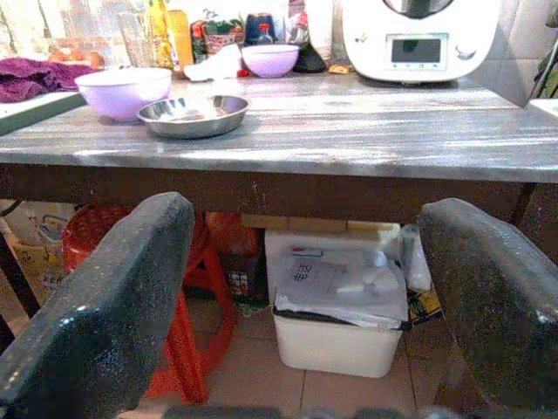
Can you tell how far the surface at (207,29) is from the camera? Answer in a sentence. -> The surface at (207,29) lies at roughly 85.5 centimeters from the camera.
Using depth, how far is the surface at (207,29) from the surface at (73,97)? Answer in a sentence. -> The actual distance between the surface at (207,29) and the surface at (73,97) is close to 36.5 centimeters.
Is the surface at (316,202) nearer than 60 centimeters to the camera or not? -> Yes.
